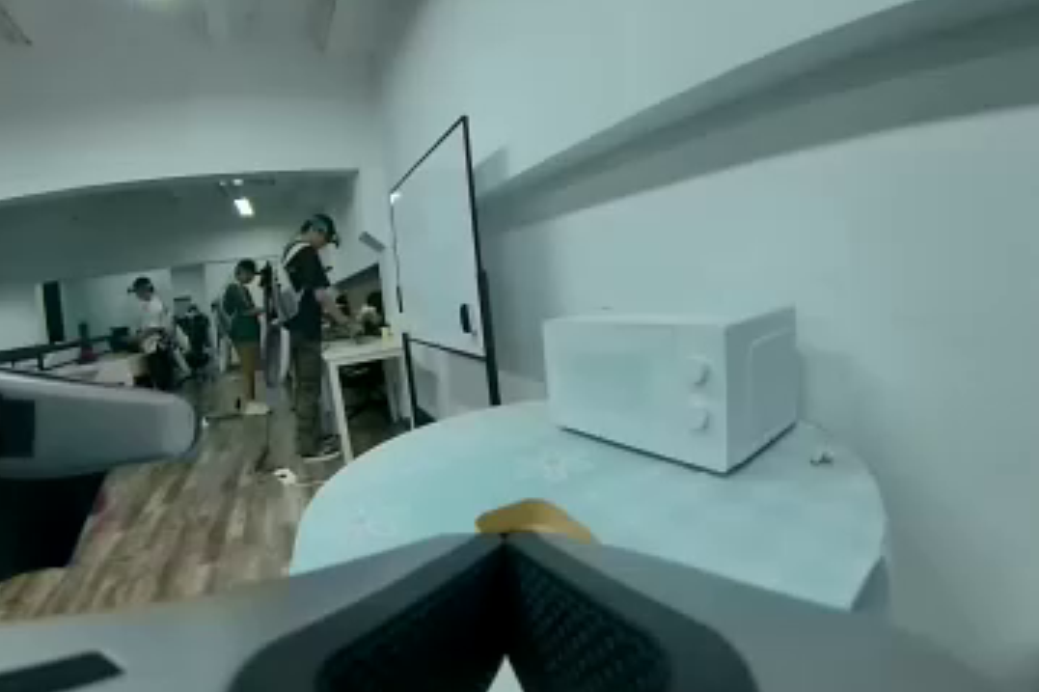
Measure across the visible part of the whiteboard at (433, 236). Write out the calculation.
Physical size ≈ 87.9 cm
Opposite edges: (426, 154), (443, 348)
Size in pixels = √((443 − 426)² + (348 − 154)²) = 195 px
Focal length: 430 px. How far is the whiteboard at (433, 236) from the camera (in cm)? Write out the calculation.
Distance from the camera = focal length × physical size / size in pixels = 430 × 87.9 / 195 = 193.8 cm
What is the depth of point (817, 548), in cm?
44.3
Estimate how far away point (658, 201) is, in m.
1.161
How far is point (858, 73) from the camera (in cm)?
63.8
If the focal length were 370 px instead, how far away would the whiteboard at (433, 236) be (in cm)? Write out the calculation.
Distance from the camera = focal length × physical size / size in pixels = 370 × 87.9 / 195 = 166.8 cm
